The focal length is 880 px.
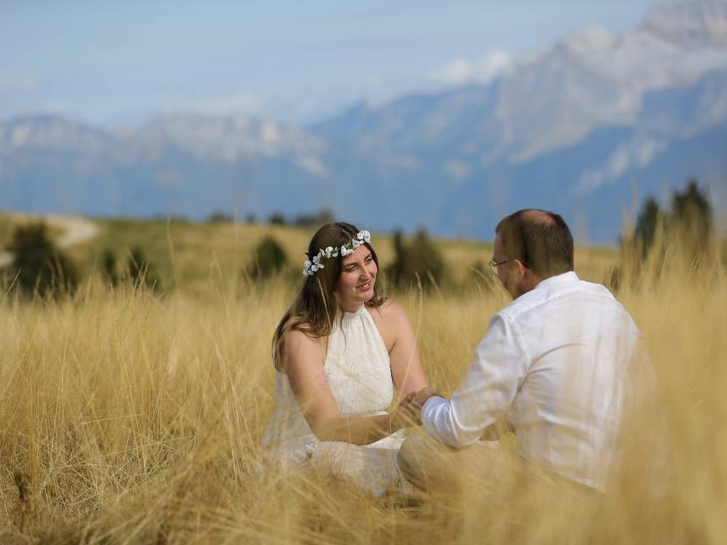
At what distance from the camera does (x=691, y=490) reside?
2010mm

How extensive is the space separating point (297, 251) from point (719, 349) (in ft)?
174

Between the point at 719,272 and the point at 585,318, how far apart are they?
4.63 feet

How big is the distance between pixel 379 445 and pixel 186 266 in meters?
50.6

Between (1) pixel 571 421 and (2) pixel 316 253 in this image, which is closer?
(1) pixel 571 421

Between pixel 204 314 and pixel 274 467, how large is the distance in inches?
157

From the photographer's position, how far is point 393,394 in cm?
449

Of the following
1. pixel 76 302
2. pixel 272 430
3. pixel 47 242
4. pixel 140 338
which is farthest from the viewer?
pixel 47 242

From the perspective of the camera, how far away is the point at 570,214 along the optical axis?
191 inches

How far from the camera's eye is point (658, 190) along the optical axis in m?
5.44

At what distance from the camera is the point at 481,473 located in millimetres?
2745

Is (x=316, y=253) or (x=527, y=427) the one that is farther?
(x=316, y=253)

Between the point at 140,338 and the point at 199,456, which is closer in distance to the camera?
the point at 199,456

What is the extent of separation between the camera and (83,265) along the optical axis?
156ft

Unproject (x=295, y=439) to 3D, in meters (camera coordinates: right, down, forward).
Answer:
(-0.29, 0.71, 3.72)

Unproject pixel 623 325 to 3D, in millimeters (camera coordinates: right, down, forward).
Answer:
(739, 151, 2492)

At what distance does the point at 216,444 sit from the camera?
3.01 m

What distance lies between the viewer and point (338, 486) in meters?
3.18

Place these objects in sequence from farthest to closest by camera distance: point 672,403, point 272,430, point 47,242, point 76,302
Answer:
point 47,242 → point 76,302 → point 272,430 → point 672,403

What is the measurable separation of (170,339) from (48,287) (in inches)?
66.1

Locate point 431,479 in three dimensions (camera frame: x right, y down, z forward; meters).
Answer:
(0.23, 0.69, 2.93)

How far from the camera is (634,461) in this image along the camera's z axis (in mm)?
2114

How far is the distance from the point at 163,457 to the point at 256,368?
981 mm
